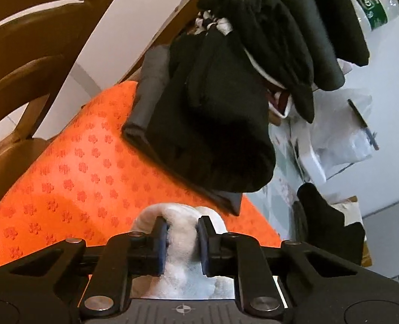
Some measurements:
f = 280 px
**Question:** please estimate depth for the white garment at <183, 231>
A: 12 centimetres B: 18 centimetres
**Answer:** A

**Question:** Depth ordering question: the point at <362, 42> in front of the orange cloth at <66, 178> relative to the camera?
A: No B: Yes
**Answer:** A

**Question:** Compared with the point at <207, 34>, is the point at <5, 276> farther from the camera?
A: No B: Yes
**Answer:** A

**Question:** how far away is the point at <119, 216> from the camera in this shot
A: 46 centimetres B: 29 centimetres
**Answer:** B

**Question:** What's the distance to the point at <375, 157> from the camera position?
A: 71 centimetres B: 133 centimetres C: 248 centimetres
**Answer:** B

